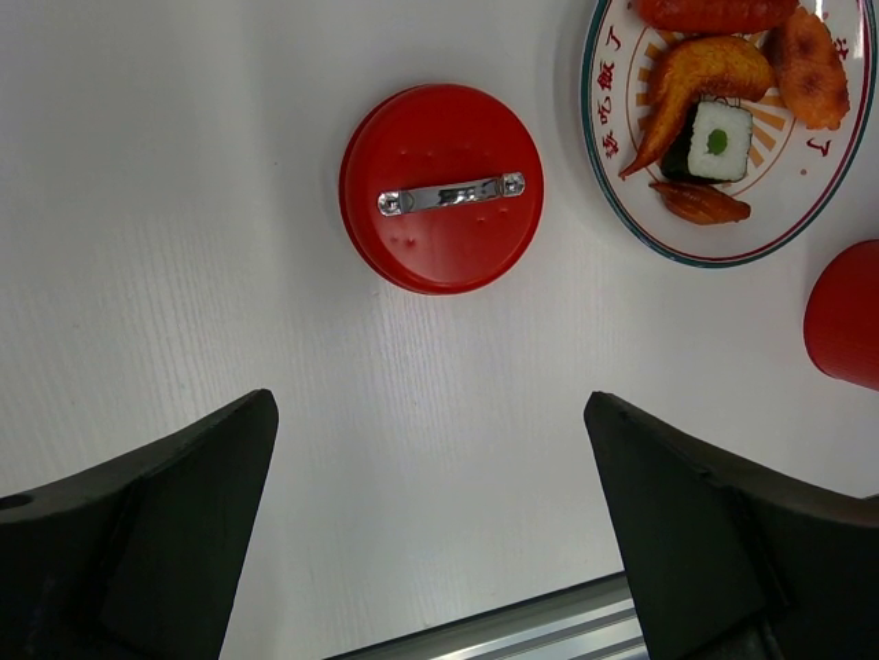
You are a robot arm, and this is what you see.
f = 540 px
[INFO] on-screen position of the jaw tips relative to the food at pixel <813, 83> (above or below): Below.
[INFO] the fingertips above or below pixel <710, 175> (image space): Below.
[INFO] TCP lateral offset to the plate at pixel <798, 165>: Right by 22.8 centimetres.
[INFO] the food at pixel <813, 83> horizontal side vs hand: Right.
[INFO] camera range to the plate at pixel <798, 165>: 33.8 centimetres.
